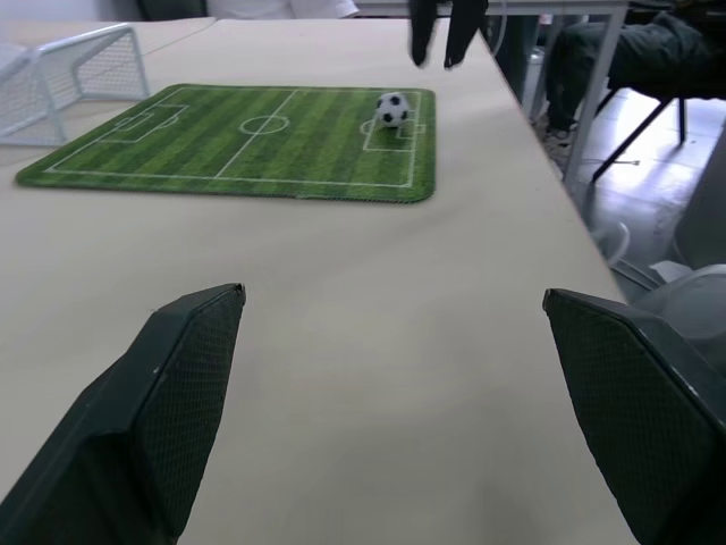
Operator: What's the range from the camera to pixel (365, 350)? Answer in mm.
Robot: 139 mm
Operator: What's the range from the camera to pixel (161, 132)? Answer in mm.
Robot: 295 mm
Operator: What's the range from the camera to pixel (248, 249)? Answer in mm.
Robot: 189 mm
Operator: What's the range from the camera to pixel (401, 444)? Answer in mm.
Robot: 113 mm
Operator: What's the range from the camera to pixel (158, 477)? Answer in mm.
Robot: 61 mm
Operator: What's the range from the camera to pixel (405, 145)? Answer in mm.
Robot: 269 mm
